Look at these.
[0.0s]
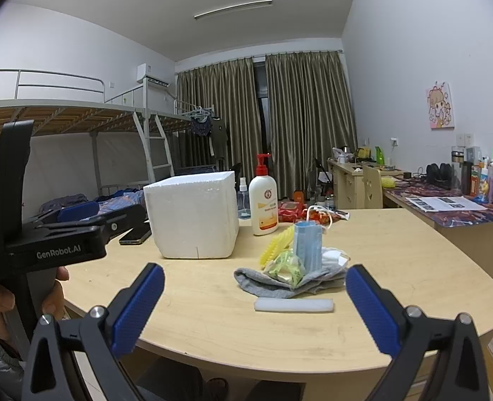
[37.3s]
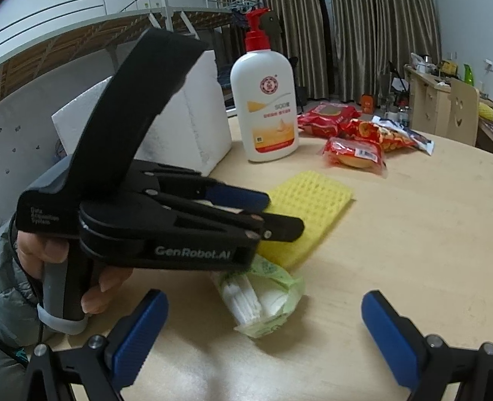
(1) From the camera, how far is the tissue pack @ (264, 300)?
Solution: 11.6 cm.
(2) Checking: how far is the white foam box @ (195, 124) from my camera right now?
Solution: 26.2 cm.
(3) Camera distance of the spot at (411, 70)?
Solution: 167.9 cm.
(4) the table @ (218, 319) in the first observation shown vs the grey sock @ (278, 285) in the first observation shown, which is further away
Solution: The grey sock.
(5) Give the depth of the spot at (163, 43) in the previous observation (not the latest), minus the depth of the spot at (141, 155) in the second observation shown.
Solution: 275.5 cm.
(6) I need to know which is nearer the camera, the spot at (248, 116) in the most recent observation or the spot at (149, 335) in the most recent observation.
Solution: The spot at (149, 335) in the most recent observation.
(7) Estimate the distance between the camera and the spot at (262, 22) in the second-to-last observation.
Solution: 265.9 cm.
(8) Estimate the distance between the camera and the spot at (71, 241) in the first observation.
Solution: 10.2 cm.
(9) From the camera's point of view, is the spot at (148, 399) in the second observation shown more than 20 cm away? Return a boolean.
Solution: False
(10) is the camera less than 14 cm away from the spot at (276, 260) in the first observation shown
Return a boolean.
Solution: False
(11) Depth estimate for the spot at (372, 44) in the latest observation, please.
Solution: 233.8 cm.
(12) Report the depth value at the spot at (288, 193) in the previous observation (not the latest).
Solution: 385.3 cm.
